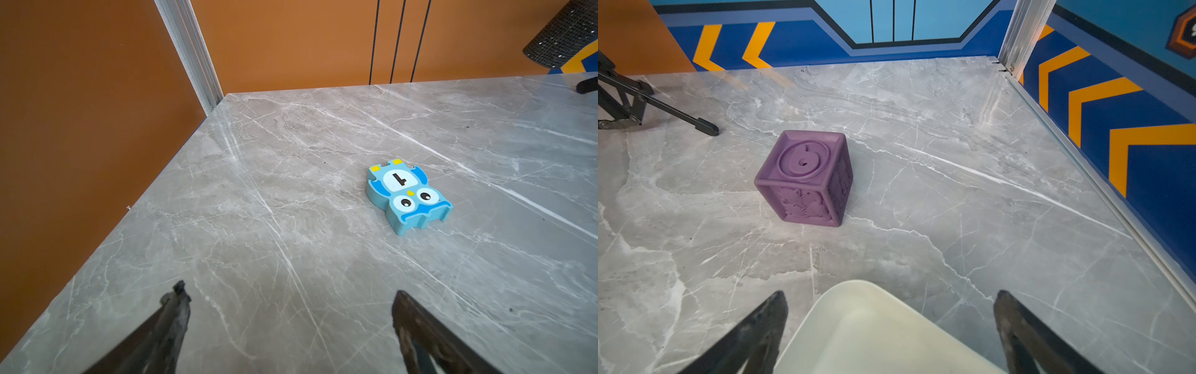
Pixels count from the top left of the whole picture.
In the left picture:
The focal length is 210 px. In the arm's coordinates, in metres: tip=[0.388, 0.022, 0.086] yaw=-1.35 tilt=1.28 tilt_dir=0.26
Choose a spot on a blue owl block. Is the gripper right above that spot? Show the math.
Blue owl block: at (407, 197)
Going straight down, the gripper lands at: (306, 342)
Gap right in the image ~ 0.097 m
Gap up in the image ~ 0.095 m
Image right, in the arm's axes = (cos(yaw), sin(yaw)) = (cos(-1.35), sin(-1.35)) = (0.219, -0.976)
Image up, in the arm's axes = (-sin(yaw), cos(yaw)) = (0.976, 0.219)
Move = gap right * image right + gap up * image up = 0.097 * (0.219, -0.976) + 0.095 * (0.976, 0.219) = (0.114, -0.074) m
Target = tip + move = (0.388, 0.022) + (0.114, -0.074) = (0.502, -0.052) m
Distance to move = sqrt(0.114**2 + (-0.074)**2) = 0.136 m
Lined up (within 0.02 m)? 0.136 >= 0.02, so no
